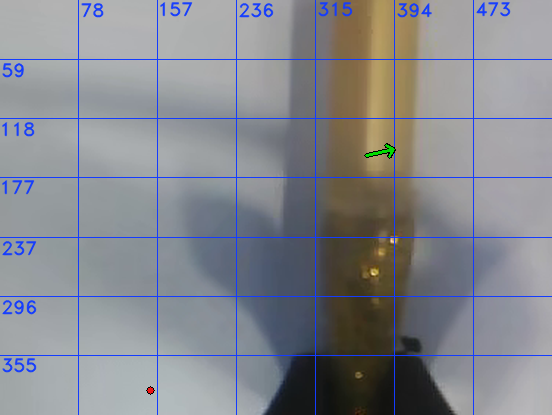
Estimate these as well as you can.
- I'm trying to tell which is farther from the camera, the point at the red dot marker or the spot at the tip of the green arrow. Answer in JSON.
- {"answer": "point at the red dot marker"}
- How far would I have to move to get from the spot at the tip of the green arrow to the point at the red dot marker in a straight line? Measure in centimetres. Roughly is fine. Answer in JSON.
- {"answer_cm": 6}
